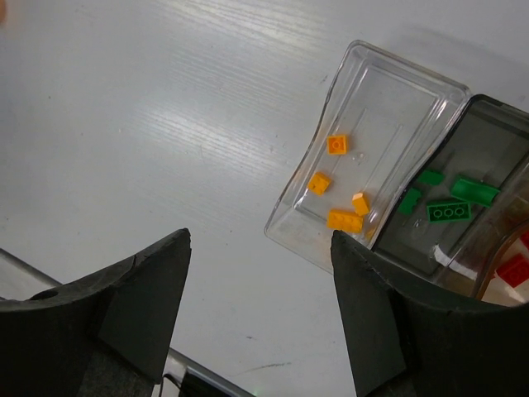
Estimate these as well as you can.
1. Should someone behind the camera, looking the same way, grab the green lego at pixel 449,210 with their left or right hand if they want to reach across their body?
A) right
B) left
B
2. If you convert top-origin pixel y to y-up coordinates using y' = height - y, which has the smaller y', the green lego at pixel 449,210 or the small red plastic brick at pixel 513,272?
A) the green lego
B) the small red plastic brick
B
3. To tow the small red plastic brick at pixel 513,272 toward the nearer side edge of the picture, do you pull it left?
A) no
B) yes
A
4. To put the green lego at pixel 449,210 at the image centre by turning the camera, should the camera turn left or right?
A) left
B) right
B
